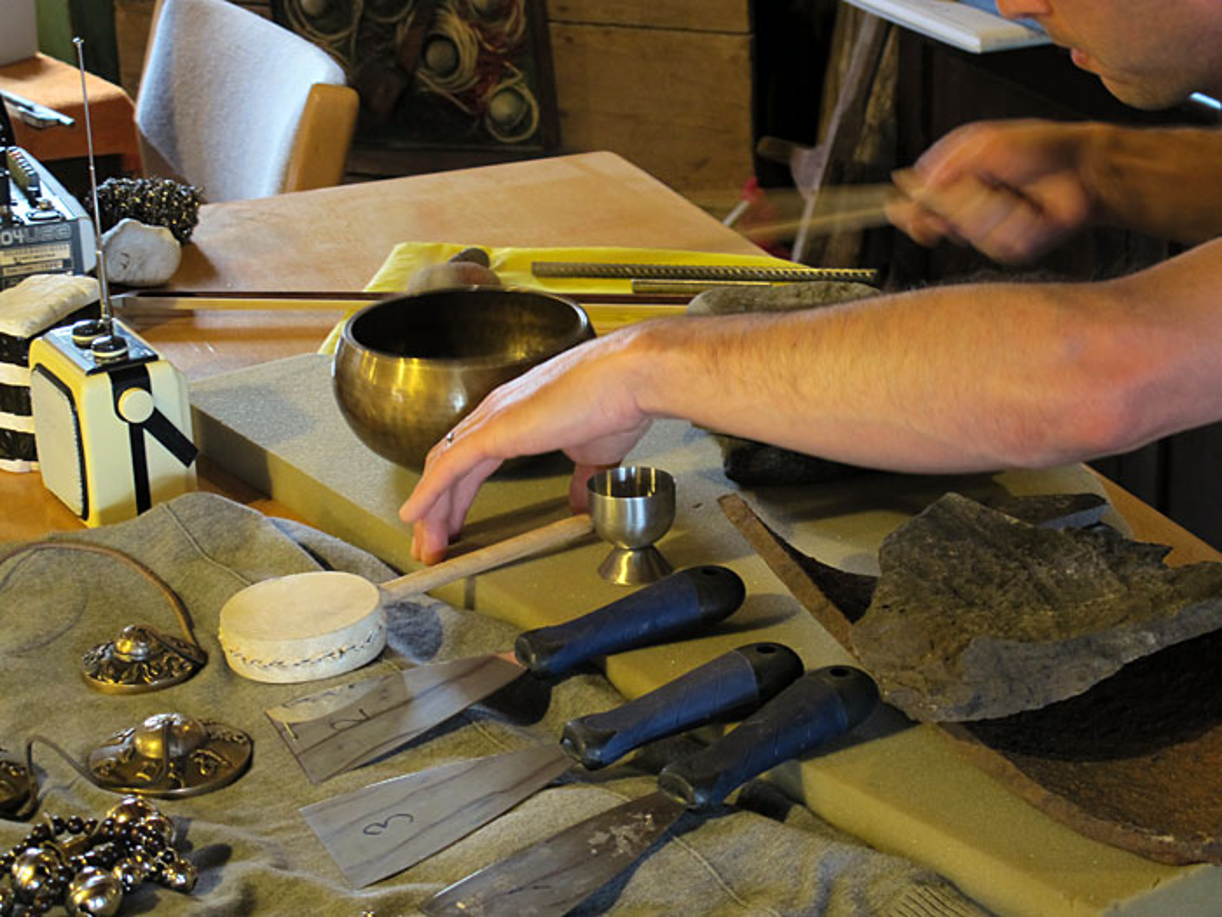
What's your best estimate of how long the small metal cup near column 632, row 521 is? Answer in centimetres. Number only.
Answer:
5.7
need width of the transistor radio near column 107, row 409
Answer in centimetres. Number only.
Answer:
8.1
Length of the brass ornament near column 171, row 757? Answer in centimetres. Number only.
Answer:
7.0
